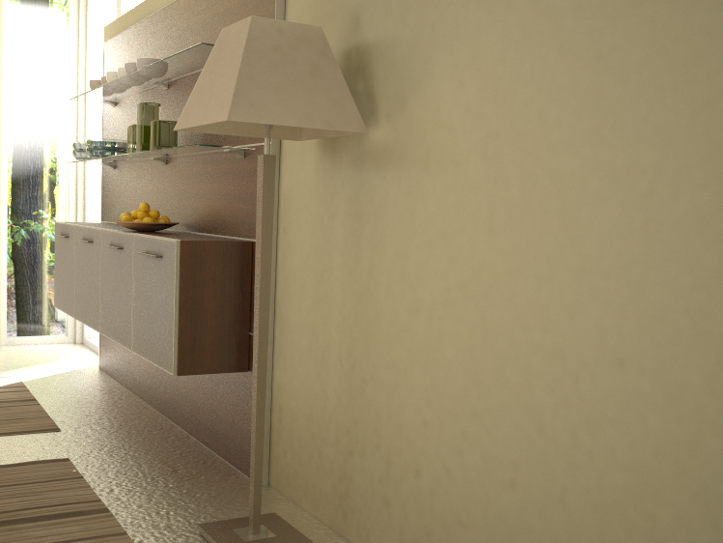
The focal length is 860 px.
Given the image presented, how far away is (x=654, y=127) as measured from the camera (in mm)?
1915

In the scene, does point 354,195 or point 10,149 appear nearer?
point 354,195

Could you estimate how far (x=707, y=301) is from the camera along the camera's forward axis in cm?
180

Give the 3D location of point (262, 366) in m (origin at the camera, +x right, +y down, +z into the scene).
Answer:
(-0.34, 0.33, 2.95)

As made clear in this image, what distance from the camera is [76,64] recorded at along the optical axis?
6.86m

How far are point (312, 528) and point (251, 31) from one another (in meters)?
1.78

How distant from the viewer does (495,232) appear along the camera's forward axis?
7.77 feet

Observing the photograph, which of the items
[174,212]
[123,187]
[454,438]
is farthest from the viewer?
[123,187]

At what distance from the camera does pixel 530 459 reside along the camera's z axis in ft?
7.37

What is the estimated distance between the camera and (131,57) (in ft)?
17.2

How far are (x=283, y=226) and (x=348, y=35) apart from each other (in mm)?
842

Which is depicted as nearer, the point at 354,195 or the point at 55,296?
the point at 354,195

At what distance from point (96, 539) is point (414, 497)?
3.76 ft

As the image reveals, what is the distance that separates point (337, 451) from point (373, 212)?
2.94ft

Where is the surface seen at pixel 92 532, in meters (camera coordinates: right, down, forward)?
(-0.96, 0.93, 3.00)

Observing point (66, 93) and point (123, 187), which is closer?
point (123, 187)

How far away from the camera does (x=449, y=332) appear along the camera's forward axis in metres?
2.55

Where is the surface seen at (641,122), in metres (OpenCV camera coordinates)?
(0.62, -0.33, 1.95)

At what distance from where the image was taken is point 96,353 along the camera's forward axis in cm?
660

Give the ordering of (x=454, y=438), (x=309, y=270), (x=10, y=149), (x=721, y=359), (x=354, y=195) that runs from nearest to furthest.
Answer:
(x=721, y=359), (x=454, y=438), (x=354, y=195), (x=309, y=270), (x=10, y=149)

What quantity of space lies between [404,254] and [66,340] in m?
5.00

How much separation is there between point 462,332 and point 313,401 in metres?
0.98

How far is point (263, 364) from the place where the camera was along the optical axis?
2947 millimetres
